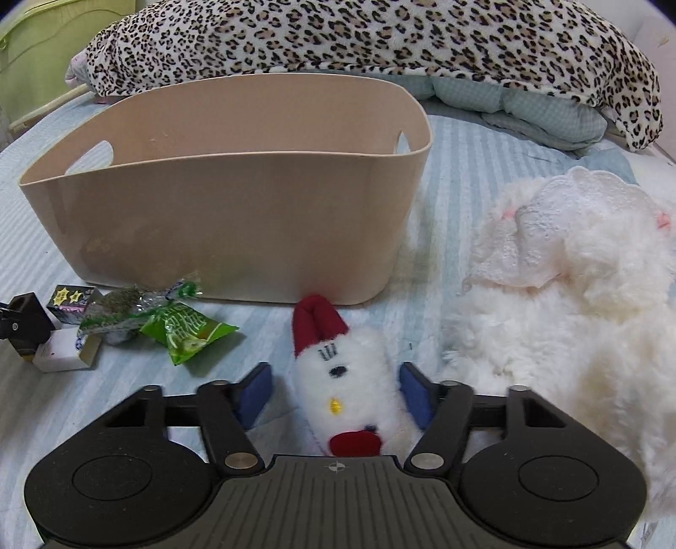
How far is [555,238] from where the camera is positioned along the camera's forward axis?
11.6cm

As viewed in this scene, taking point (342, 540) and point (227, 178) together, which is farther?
point (227, 178)

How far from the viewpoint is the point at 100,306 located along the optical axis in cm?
17.0

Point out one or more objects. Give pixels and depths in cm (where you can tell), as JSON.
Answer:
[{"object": "leopard-print blanket", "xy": [380, 38], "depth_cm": 40.1}, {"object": "cube", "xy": [25, 325]}, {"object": "large white fluffy plush", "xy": [570, 304], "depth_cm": 11.6}, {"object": "white card box", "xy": [63, 354]}]

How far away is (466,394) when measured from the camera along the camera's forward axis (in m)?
0.09

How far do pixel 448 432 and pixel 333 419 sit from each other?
0.212 feet

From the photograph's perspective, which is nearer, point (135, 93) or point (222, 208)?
point (222, 208)

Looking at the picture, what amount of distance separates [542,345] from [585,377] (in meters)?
0.03

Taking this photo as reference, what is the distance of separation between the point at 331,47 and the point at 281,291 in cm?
50.3

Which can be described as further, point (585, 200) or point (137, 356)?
point (137, 356)

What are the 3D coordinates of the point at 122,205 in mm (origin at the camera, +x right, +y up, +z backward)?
(-114, 48, -135)

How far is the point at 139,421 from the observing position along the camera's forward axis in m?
0.07

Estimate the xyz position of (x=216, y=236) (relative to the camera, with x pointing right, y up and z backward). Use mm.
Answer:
(-63, 31, -155)

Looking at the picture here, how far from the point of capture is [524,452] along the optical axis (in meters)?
0.05

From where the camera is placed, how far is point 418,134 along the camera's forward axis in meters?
0.17

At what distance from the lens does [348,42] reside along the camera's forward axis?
42.0cm

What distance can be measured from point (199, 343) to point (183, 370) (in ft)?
0.07

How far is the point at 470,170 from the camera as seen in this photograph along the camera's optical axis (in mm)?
348
